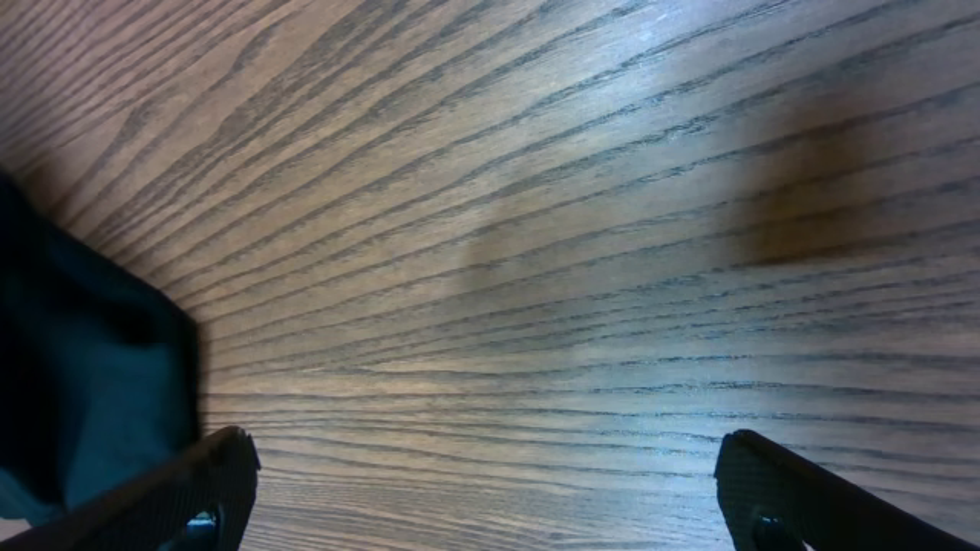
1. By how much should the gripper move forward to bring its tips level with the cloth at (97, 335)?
0.133 metres
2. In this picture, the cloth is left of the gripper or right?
left
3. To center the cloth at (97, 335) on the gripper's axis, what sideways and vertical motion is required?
left 0.190 metres; down 0.056 metres
